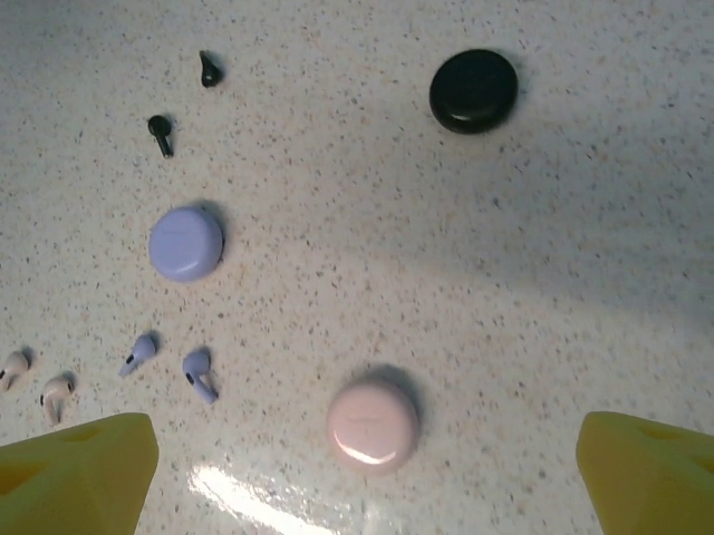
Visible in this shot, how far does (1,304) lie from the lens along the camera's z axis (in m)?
0.33

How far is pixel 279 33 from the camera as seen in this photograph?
30.4cm

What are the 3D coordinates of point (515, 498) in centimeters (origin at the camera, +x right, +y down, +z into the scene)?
(7.9, 11.4, 21.7)

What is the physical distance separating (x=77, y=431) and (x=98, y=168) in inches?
12.03

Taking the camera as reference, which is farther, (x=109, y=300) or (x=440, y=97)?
(x=109, y=300)

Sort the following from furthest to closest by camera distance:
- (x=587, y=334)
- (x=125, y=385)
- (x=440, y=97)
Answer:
(x=125, y=385)
(x=440, y=97)
(x=587, y=334)

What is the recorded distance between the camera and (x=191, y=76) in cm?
31.9

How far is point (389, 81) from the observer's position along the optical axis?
0.902 ft

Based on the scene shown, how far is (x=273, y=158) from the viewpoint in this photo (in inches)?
11.34

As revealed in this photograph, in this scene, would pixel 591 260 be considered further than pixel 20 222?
No

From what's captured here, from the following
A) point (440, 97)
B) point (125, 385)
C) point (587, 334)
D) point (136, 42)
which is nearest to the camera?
point (587, 334)

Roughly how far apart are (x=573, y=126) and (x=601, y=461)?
0.21 m

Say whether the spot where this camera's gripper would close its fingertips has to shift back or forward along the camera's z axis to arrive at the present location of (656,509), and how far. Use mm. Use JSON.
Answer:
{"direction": "back", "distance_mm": 23}

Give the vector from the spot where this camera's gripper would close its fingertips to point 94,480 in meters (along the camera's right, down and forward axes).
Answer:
(-0.047, 0.001, -0.019)

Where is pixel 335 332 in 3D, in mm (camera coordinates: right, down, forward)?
(-14, 36, 257)

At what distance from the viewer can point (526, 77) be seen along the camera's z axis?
0.827 ft

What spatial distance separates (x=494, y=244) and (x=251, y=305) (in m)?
0.15

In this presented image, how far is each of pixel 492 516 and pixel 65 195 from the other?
0.36 m

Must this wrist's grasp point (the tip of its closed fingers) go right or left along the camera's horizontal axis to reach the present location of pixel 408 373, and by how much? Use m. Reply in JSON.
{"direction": "right", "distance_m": 0.026}

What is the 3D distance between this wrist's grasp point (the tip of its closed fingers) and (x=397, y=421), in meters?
0.14

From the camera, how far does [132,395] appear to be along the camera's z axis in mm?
286

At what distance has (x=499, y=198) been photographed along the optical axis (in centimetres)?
24.5

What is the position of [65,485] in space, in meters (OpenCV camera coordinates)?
(-0.046, 0.033, 0.067)

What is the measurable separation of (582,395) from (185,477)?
0.23m

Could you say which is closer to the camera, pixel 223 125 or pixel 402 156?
pixel 402 156

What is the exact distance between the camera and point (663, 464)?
0.222ft

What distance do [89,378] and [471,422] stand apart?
0.831ft
